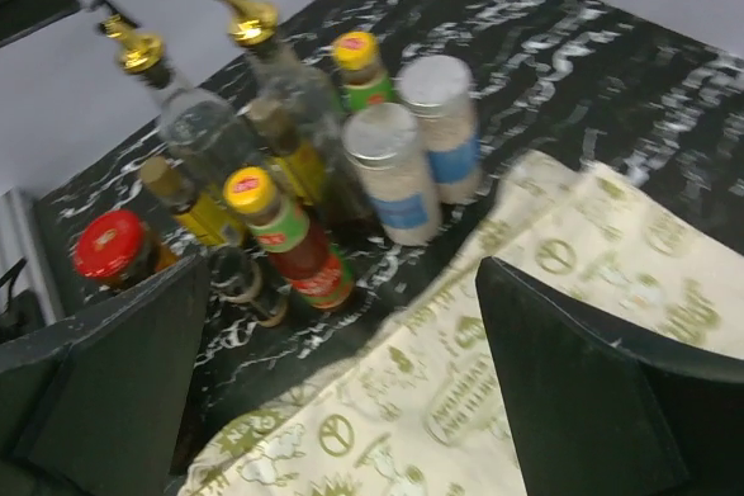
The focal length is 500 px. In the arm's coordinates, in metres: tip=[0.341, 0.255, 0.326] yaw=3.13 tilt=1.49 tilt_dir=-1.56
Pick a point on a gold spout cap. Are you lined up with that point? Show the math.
Gold spout cap: at (255, 18)
Going straight down, the gripper lands at: (449, 432)
Gap right in the image ≈ -0.067 m
Gap up in the image ≈ 0.204 m
Image right, in the arm's axes = (cos(yaw), sin(yaw)) = (cos(3.13), sin(3.13)) = (-1.000, 0.012)
Image up, in the arm's axes = (-sin(yaw), cos(yaw)) = (-0.012, -1.000)
Move = gap right × image right + gap up × image up = -0.067 × (-1.000, 0.012) + 0.204 × (-0.012, -1.000) = (0.065, -0.205) m
Target = tip + move = (0.341, 0.255) + (0.065, -0.205) = (0.406, 0.050) m
Length of the move = √(0.065² + (-0.205)²) = 0.215 m
Lined up (within 0.02 m)? 0.215 ≥ 0.02, so no
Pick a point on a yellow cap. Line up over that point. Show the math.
Yellow cap: at (354, 48)
Going straight down, the gripper lands at: (449, 432)
Gap right in the image ≈ -0.023 m
Gap up in the image ≈ 0.250 m
Image right, in the arm's axes = (cos(yaw), sin(yaw)) = (cos(3.13), sin(3.13)) = (-1.000, 0.012)
Image up, in the arm's axes = (-sin(yaw), cos(yaw)) = (-0.012, -1.000)
Move = gap right × image right + gap up × image up = -0.023 × (-1.000, 0.012) + 0.250 × (-0.012, -1.000) = (0.020, -0.250) m
Target = tip + move = (0.341, 0.255) + (0.020, -0.250) = (0.361, 0.005) m
Length of the move = √(0.020² + (-0.250)²) = 0.251 m
Lined up before the move (within 0.02 m)? 0.251 ≥ 0.02, so no
